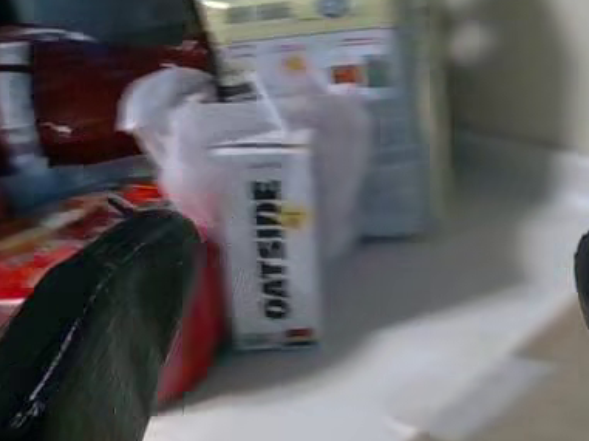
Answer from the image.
1. Straight-line distance, the surface at <50, 188> to the surface at <93, 25>?
12.4 cm
2. How far do you reckon the surface at <330, 305> is from the surface at <364, 11>?
17.4 cm
3. Under 50 cm from the camera, the surface at <330, 305>? Return a boolean.
true
4. The surface at <384, 42> is how far from the camera?
36.0 cm
